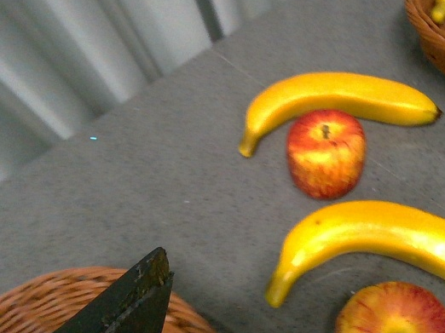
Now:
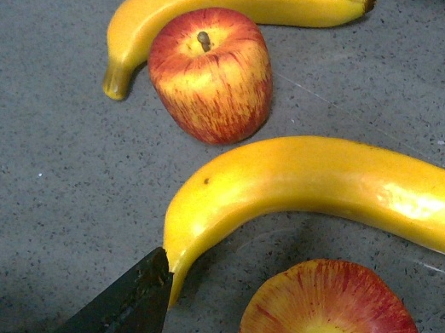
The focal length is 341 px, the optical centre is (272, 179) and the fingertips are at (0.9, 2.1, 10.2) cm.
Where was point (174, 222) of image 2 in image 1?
[290, 247]
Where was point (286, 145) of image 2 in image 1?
[375, 206]
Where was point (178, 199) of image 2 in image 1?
[295, 232]
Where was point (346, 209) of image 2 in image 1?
[413, 256]
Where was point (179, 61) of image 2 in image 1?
[309, 142]
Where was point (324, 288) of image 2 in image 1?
[401, 296]
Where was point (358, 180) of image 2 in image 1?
[423, 236]
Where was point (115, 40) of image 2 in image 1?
[251, 116]
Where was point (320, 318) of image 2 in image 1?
[398, 313]
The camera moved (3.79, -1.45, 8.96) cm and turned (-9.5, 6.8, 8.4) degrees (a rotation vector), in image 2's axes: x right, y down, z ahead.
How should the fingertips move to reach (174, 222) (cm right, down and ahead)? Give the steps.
Match in image 1: (290, 247)
Lens distortion: small
Without the rotation = (290, 247) rotated by (9.5, -6.8, -8.4) degrees = (255, 189)
Parallax in x = 255 - 174 = 81 px
Pixels from centre = 255 - 272 = -17 px
Depth = (focal length · move right - pixels from centre · move ahead) / parallax = (341 · 3.79 - (-17) · 8.96) / 81 = (1292.39 - (-152.32)) / 81 = 1444.71 / 81 = 17.8 cm
Right of the camera = (x - centre x) · depth / focal length = (174 - 272) · 17.8 / 341 = -5.1 cm
Down from the camera = (y - centre y) · depth / focal length = (222 - 179) · 17.8 / 341 = 2.2 cm
From the fingertips = (right, down, depth) - fingertips = (-5.1, 2.2, 17.8) - (0.9, 2.1, 10.2) = (-6.0, 0.1, 7.6) cm
Between the fingers? no
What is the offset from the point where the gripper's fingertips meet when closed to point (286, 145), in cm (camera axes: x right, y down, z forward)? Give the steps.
Match in image 1: (375, 206)
Lens distortion: small
Without the rotation = (375, 206) rotated by (9.5, -6.8, -8.4) degrees = (331, 137)
Parallax in x = 331 - 286 = 45 px
Pixels from centre = 331 - 272 = 59 px
Depth = (focal length · move right - pixels from centre · move ahead) / parallax = (341 · 3.79 - 59 · 8.96) / 45 = (1292.39 - 528.64) / 45 = 763.75 / 45 = 17.0 cm
Right of the camera = (x - centre x) · depth / focal length = (286 - 272) · 17.0 / 341 = 0.7 cm
Down from the camera = (y - centre y) · depth / focal length = (145 - 179) · 17.0 / 341 = -1.7 cm
From the fingertips = (right, down, depth) - fingertips = (0.7, -1.7, 17.0) - (0.9, 2.1, 10.2) = (-0.2, -3.8, 6.8) cm
Between the fingers? no
